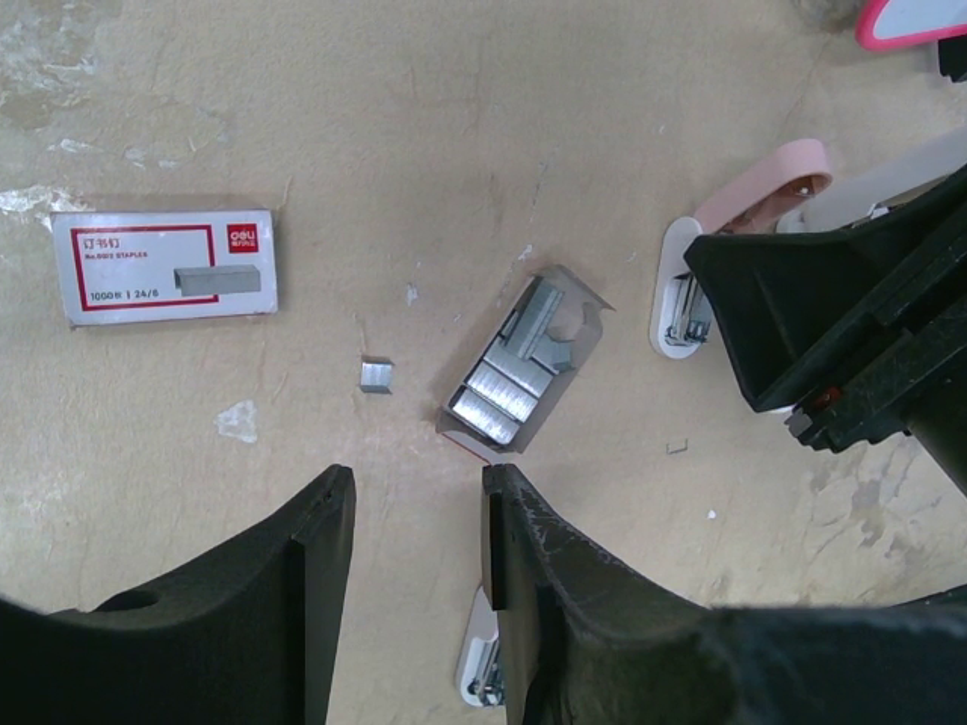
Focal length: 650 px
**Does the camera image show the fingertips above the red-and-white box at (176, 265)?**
no

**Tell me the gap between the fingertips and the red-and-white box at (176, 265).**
12.8cm

